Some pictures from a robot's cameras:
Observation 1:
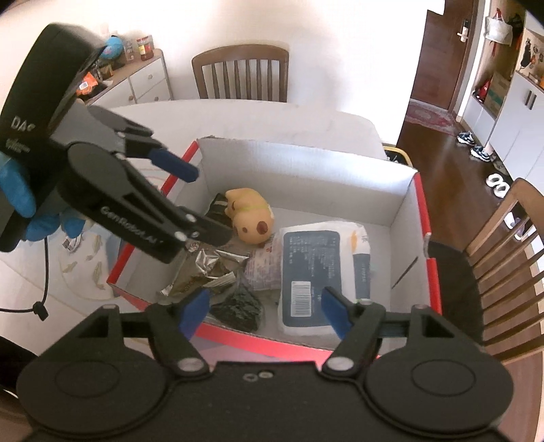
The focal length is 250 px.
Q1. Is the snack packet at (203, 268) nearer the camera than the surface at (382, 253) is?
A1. Yep

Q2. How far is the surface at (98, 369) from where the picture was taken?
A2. It's roughly 47 millimetres from the lens.

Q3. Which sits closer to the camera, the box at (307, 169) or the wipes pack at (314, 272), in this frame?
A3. That's the wipes pack.

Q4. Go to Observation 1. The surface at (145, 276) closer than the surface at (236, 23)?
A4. Yep

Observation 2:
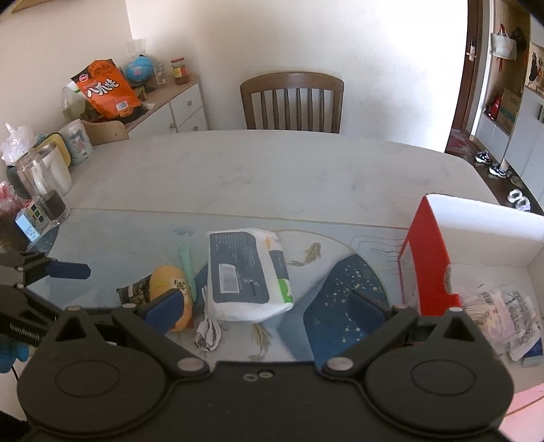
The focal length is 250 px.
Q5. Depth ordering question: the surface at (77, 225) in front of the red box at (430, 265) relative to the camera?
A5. Nope

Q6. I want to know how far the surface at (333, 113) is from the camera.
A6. Estimated at 1019 millimetres.

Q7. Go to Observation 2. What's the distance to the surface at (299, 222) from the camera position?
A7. Looks like 365 millimetres.

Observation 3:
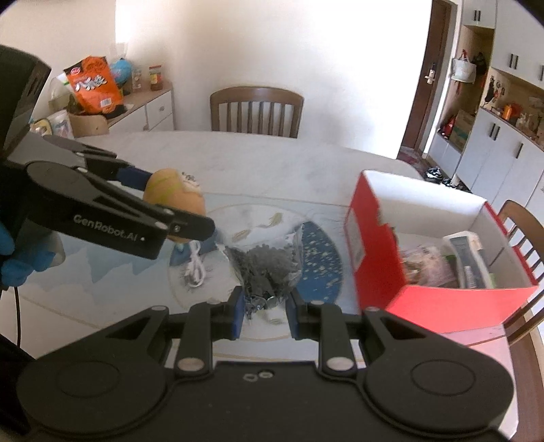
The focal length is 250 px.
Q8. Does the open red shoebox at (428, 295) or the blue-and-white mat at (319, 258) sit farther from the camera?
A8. The blue-and-white mat is the farther one.

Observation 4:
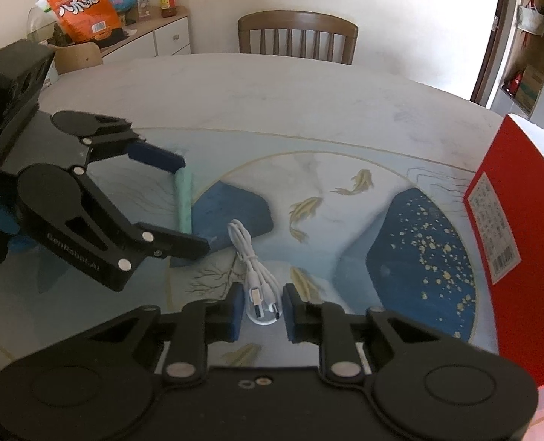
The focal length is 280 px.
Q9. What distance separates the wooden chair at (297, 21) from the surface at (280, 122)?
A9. About 820 millimetres.

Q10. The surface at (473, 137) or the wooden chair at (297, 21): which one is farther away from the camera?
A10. The wooden chair at (297, 21) is further away.

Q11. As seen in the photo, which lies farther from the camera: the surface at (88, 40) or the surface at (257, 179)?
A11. The surface at (88, 40) is the more distant one.

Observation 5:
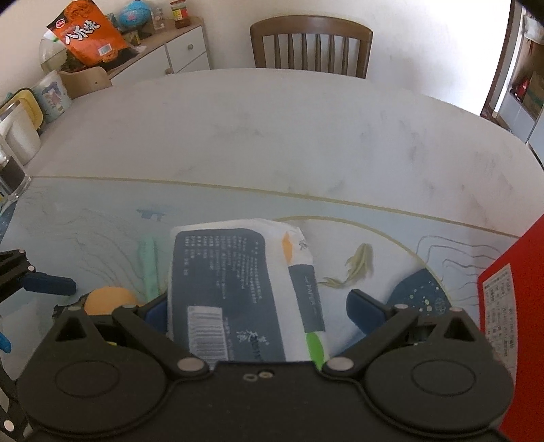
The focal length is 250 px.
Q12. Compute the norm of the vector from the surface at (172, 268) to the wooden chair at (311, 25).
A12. Best guess: 961 millimetres.

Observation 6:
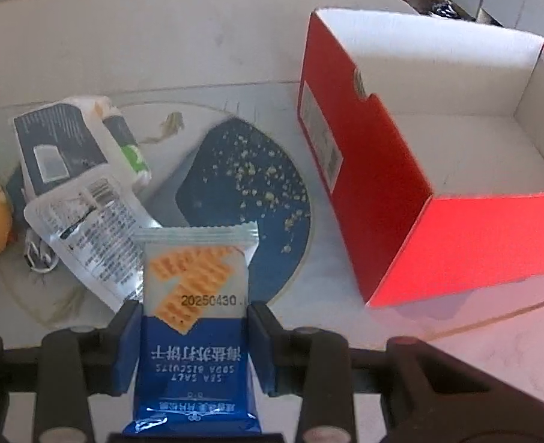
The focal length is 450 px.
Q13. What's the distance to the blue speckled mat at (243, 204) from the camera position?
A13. Roughly 334 millimetres.

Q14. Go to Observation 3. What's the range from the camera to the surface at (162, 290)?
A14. I'd say 299 millimetres.

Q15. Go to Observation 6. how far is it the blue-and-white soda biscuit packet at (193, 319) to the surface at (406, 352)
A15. Estimated: 75 millimetres.

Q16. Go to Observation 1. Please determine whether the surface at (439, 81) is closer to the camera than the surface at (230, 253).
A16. Nope

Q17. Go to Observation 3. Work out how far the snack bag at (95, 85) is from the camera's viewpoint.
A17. About 588 millimetres.

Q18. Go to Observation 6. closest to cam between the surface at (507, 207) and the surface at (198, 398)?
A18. The surface at (198, 398) sits closer.

